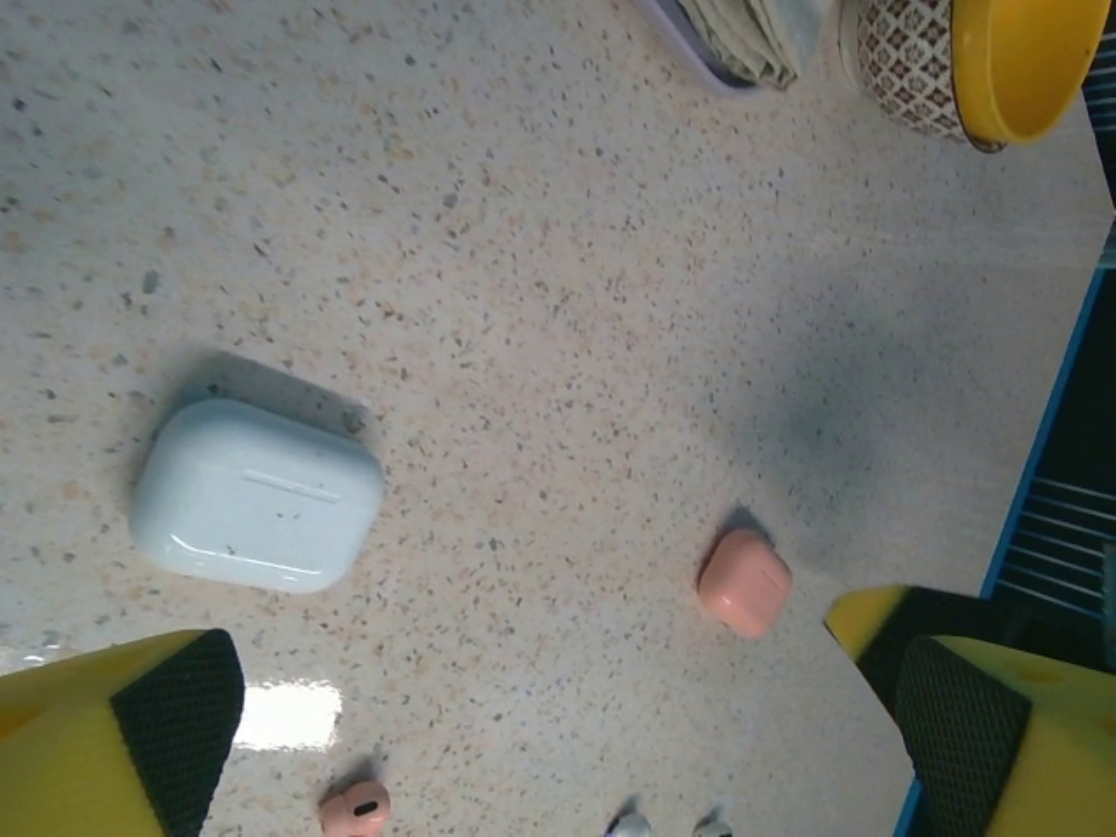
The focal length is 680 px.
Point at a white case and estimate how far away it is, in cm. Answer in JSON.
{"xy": [255, 496], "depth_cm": 16.6}
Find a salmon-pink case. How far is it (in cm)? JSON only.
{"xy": [745, 579], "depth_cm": 32.4}
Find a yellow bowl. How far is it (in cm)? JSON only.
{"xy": [1012, 61], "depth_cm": 31.0}
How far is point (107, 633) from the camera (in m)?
0.171
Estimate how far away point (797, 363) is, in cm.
34.7
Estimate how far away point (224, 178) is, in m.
0.166
